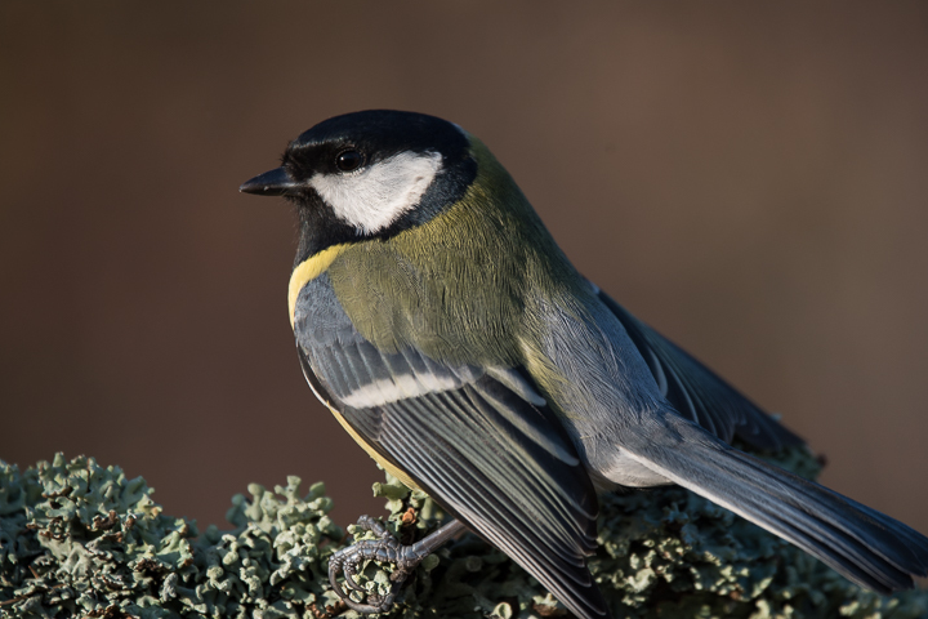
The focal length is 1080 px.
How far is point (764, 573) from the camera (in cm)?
17.5
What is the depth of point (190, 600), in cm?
15.5
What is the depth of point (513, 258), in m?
0.190
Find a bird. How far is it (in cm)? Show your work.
Position in the image: (520, 373)
Edges: (246, 182), (896, 589)
Size in pixels = √((896 - 246)² + (589 - 182)²) = 767 px
Real size ≈ 12.8 cm
Depth = focal length · real size / size in pixels = 1080 · 12.8 / 767 = 18.0 cm
